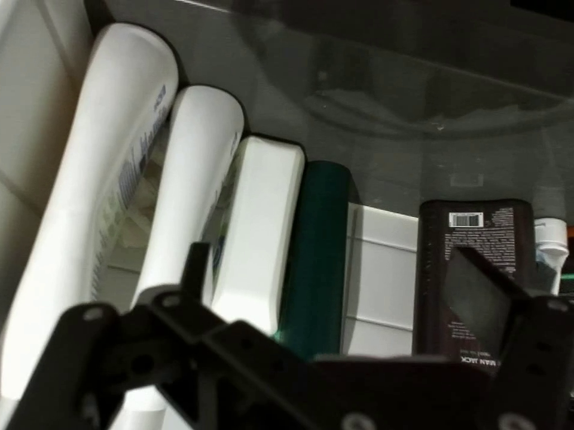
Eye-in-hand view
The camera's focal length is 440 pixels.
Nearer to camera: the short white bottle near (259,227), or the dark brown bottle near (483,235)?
the short white bottle
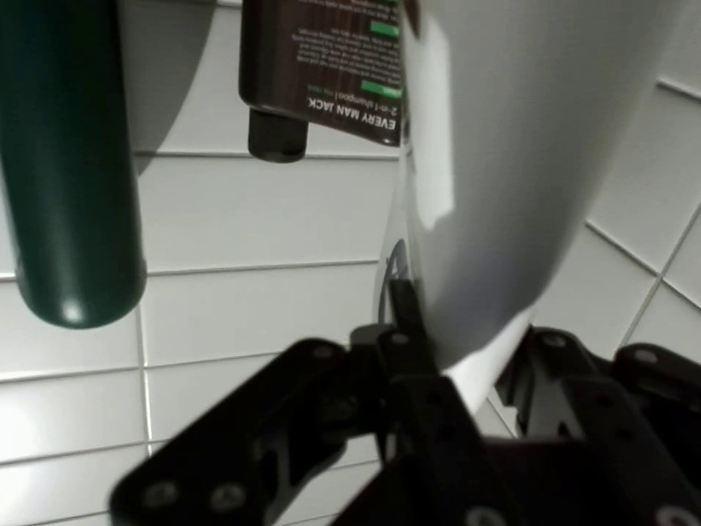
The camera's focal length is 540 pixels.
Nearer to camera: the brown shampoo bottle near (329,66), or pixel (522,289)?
pixel (522,289)
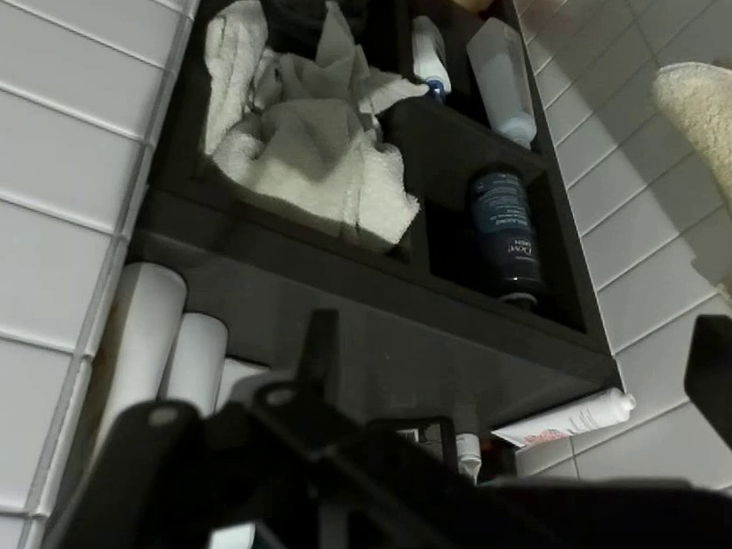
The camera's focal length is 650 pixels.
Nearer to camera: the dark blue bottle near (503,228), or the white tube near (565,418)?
the white tube
